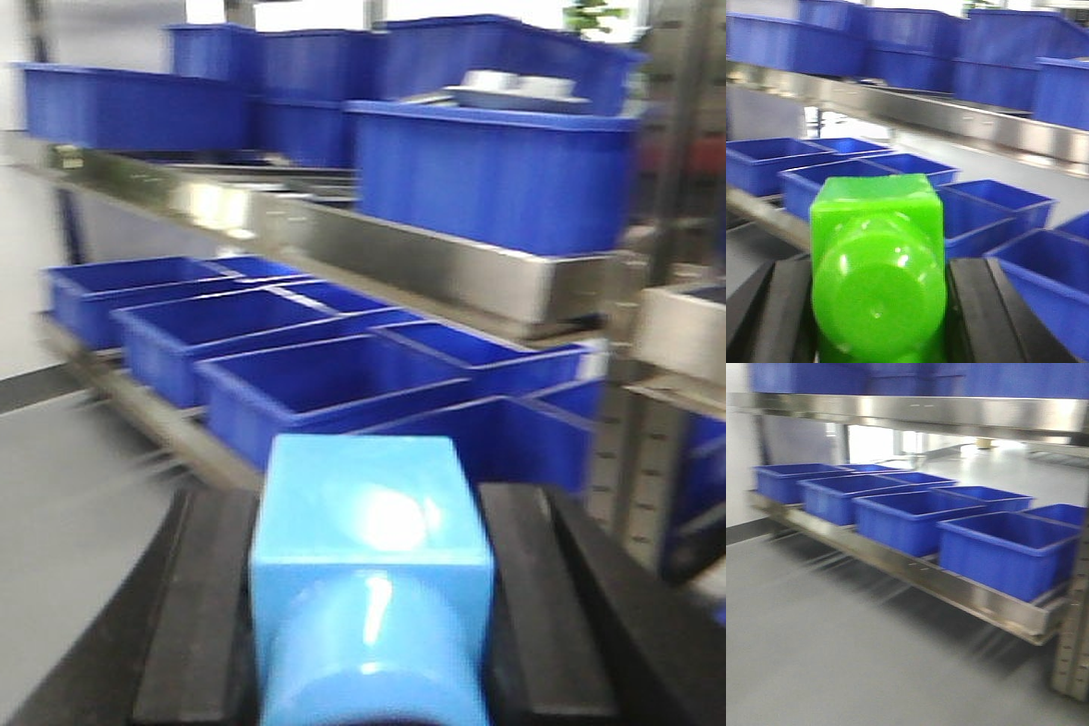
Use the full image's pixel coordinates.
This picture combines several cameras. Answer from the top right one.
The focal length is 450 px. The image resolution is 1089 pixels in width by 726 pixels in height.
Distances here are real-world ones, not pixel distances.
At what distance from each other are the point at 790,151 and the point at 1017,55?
47.00 inches

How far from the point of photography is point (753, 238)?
2197 millimetres

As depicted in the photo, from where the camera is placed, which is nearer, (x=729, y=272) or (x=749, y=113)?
(x=729, y=272)

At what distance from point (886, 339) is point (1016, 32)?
1.634 m

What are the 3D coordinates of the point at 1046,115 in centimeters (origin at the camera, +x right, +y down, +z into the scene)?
(33.5, -16.3, 113.9)

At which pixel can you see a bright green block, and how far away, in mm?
[878, 272], 92 mm

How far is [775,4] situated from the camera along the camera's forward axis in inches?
85.34

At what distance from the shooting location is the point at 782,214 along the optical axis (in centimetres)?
172.2

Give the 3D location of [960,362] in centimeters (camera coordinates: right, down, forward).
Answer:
(1.0, 3.5, 9.3)

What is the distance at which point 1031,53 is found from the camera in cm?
157.1

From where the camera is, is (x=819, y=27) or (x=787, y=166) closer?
(x=819, y=27)

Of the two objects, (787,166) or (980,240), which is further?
(787,166)

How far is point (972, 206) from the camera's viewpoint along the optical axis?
1774 mm

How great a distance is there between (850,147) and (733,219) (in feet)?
2.416

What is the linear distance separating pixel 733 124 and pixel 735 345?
2266 mm

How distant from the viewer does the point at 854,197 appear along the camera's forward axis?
0.110m

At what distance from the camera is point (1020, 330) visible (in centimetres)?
9.0

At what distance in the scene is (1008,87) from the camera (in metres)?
1.656
